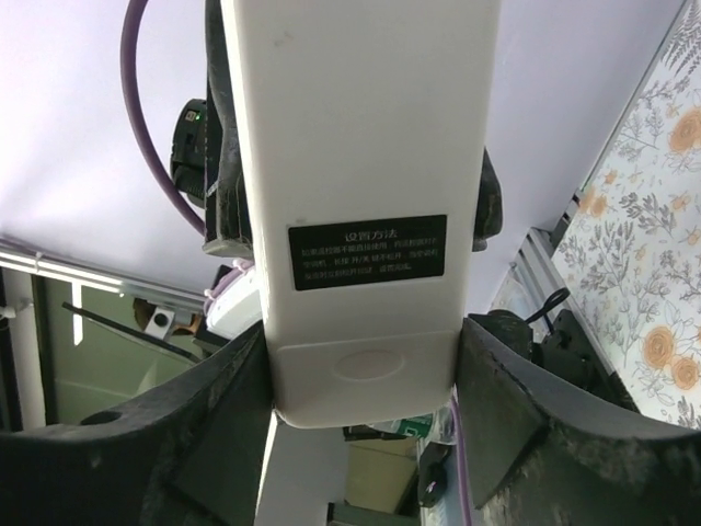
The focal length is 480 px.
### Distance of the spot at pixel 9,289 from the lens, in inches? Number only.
104.0

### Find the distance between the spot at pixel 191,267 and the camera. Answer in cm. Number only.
85.4

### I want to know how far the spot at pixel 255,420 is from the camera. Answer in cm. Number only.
12.0

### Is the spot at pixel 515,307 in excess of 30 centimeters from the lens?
yes

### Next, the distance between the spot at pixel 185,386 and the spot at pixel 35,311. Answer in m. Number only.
3.163

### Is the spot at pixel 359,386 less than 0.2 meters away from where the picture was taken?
yes

